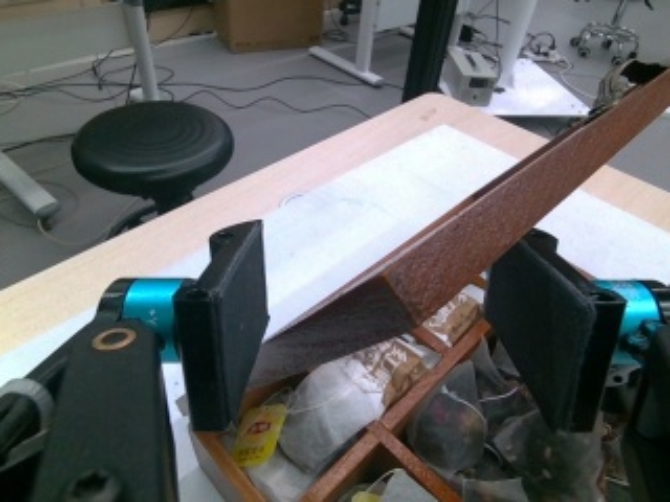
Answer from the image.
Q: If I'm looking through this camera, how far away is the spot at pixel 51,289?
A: roughly 340 millimeters
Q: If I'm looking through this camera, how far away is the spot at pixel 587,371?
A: roughly 76 millimeters
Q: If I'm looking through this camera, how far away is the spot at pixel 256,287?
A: roughly 102 millimeters
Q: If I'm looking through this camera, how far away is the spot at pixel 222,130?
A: roughly 946 millimeters
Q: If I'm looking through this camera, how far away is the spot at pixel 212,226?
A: roughly 408 millimeters
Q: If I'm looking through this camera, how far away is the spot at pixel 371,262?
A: roughly 374 millimeters
